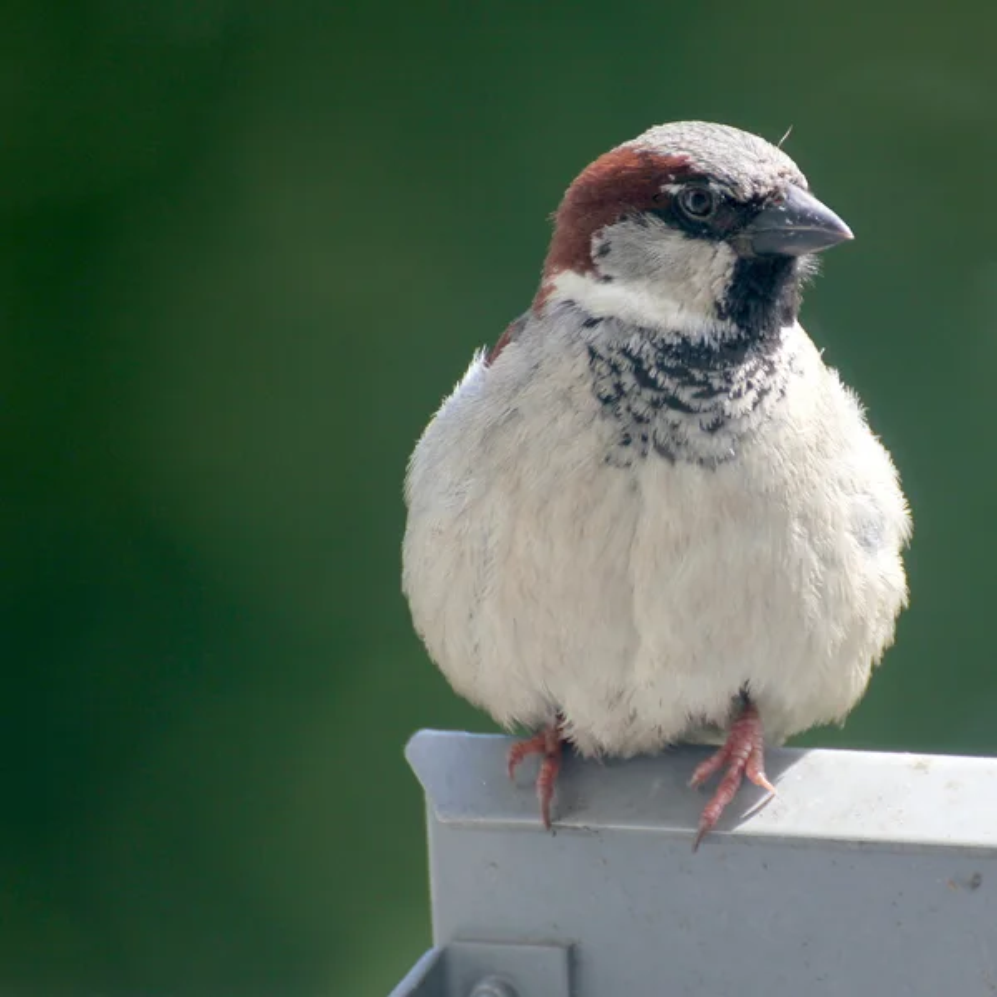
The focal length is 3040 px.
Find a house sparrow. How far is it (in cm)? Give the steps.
Position in the image: (658, 481)
Edge pixels: (698, 122), (698, 839)
Size in the image = 839 − 122 = 717 px
Physical size ≈ 10.0 cm
Distance from the camera = focal length × physical size ÷ size in the image = 3040 × 10.0 ÷ 717 = 42.4 cm
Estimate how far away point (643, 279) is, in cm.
42.5
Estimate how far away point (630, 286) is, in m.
0.42
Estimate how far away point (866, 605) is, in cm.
44.0
